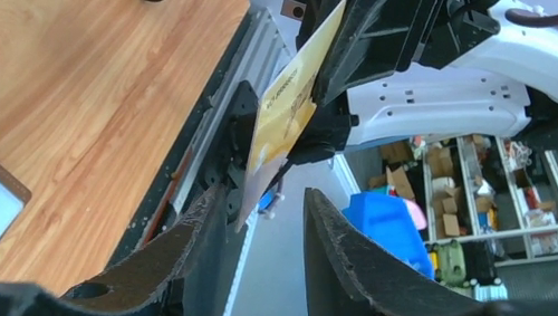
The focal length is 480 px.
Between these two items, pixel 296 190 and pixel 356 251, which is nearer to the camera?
pixel 356 251

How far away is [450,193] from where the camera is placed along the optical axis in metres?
5.102

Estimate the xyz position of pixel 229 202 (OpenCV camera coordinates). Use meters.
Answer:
(-0.055, 0.049, 0.534)

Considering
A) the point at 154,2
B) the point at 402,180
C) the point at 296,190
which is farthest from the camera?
the point at 402,180

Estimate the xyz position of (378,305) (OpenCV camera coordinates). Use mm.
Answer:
(13, 19, 63)

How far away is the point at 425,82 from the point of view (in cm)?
51.6

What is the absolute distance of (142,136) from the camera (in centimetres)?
43.8

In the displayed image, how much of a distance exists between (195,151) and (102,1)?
0.578ft

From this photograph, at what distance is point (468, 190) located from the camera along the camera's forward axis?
194.98 inches

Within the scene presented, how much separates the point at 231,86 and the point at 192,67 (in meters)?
0.085

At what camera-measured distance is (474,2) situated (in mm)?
351

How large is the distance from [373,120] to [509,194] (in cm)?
501.5

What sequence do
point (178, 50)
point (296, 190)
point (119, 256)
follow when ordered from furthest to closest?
point (296, 190)
point (178, 50)
point (119, 256)

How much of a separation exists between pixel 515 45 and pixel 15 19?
1.273ft

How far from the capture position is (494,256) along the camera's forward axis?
180.60 inches

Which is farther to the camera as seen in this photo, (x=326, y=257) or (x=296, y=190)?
(x=296, y=190)

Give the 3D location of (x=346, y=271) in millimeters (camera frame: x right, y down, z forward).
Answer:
(11, 19, 83)

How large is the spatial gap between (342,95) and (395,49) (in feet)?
0.888

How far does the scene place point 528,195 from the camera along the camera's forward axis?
4922 millimetres

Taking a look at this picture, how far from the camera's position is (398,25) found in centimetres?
23.1

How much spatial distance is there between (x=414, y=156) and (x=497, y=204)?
3.192 ft

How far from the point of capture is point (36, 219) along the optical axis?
0.320 meters

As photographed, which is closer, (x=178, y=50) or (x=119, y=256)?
(x=119, y=256)
